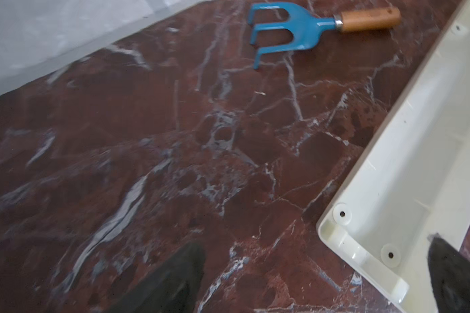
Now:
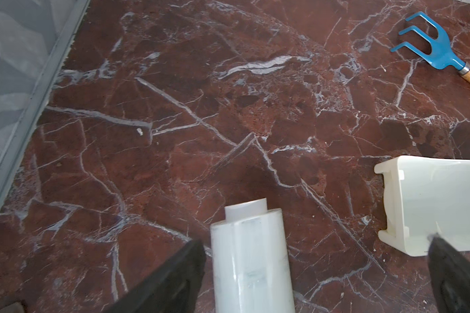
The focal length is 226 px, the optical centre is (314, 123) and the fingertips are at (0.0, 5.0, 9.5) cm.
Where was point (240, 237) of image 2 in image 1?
out of view
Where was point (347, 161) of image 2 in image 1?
[292, 232]
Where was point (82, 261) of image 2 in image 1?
out of view
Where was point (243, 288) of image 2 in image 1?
out of view
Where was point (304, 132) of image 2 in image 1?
[220, 250]
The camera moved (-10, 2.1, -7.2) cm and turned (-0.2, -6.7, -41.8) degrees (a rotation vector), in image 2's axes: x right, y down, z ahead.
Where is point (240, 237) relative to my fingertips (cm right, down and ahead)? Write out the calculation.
Match in image 1: out of view, so can't triangulate
Depth ≈ 19.4 cm
Right of the camera ≈ -6.3 cm
Down from the camera ≈ 9.2 cm
From the fingertips = (right, down, depth) − fingertips = (-6.3, 9.2, 19.4) − (0.0, 5.0, 9.5) = (-6.3, 4.2, 9.9) cm
Would the fingertips close on that exact spot? no
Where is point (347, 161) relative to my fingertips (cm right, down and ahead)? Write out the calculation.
Match in image 1: (292, 232)
Lens distortion: small
With the camera's turn undone = (292, 232) rotated by (0.2, 6.7, 41.8) degrees = (251, 196)
Disparity in x = 251 − 347 = -96 px
Pixels from centre = 251 − 314 = -63 px
Depth = (focal length × move right − pixels from centre × move ahead) / disparity = (226 × (-10) − (-63) × (-7.2)) / (-96) = (-2260 − 453.6) / (-96) = -2713.6 / (-96) = 28.3 cm
Right of the camera ≈ 4.2 cm
Down from the camera ≈ 4.5 cm
From the fingertips = (right, down, depth) − fingertips = (4.2, 4.5, 28.3) − (0.0, 5.0, 9.5) = (4.2, -0.5, 18.8) cm
Would the fingertips close on that exact spot? no
